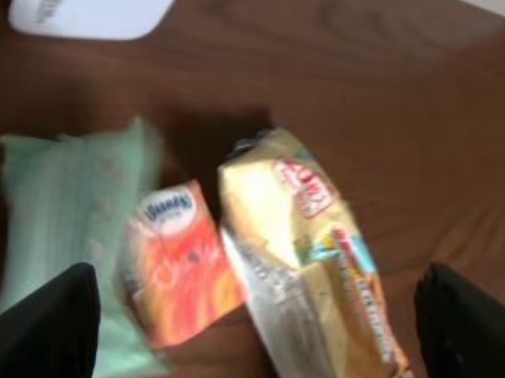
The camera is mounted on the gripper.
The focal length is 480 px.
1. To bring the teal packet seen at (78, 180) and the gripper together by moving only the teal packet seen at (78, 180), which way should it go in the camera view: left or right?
right
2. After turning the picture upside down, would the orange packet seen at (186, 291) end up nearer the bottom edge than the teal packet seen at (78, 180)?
no
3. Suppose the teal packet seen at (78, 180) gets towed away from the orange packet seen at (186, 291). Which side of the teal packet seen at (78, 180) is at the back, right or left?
right
